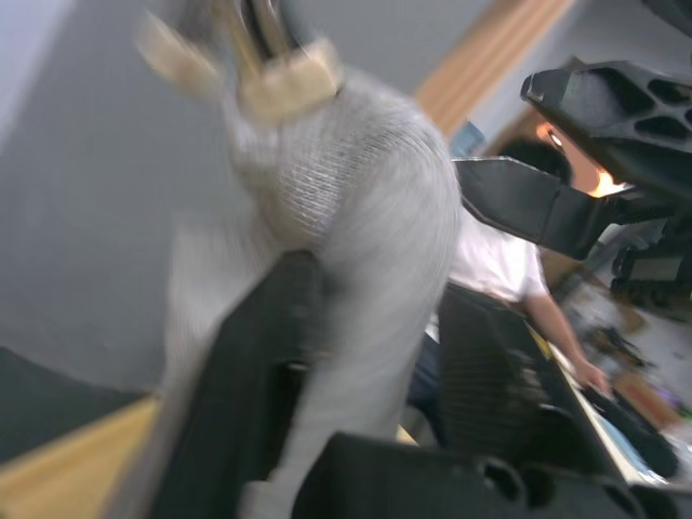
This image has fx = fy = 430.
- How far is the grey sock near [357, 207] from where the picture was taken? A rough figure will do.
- 0.10 m.
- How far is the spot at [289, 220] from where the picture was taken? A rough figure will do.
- 0.10 m.
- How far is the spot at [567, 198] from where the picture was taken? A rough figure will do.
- 0.17 m.
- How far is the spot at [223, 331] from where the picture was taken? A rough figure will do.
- 0.07 m.
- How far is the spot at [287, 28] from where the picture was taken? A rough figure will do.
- 0.11 m.
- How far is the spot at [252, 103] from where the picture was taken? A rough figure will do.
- 0.11 m.
